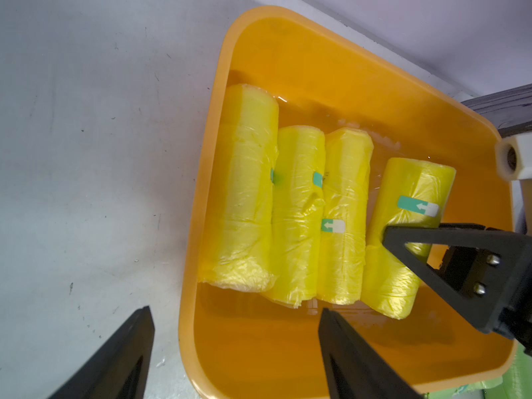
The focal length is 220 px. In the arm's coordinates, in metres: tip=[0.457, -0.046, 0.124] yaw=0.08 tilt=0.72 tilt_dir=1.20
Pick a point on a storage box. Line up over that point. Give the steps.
Storage box: pixel (345, 69)
Where the gripper would land: (203, 281)
Gap right in the image ≈ 0.108 m
Gap up in the image ≈ 0.169 m
Image right, in the arm's axes = (cos(yaw), sin(yaw)) = (cos(0.08), sin(0.08)) = (0.997, 0.080)
Image up, in the arm's axes = (-sin(yaw), cos(yaw)) = (-0.080, 0.997)
Move = gap right × image right + gap up × image up = 0.108 × (0.997, 0.080) + 0.169 × (-0.080, 0.997) = (0.094, 0.177) m
Target = tip + move = (0.457, -0.046) + (0.094, 0.177) = (0.551, 0.131) m
Distance to move = √(0.094² + 0.177²) = 0.200 m
Already lined up (within 0.02 m)? 0.200 ≥ 0.02, so no
